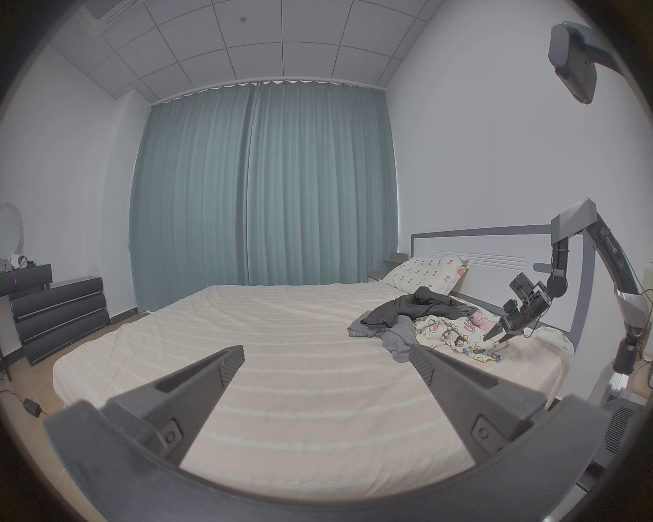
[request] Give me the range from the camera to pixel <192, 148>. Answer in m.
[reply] 1.531m
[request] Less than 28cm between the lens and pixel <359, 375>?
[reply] no
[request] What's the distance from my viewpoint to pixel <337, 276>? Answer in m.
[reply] 1.921m
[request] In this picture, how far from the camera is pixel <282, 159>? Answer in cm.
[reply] 171.8cm
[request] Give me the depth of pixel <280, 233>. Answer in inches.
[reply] 70.4in
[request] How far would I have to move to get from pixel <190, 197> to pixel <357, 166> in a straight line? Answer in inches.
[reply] 75.1in
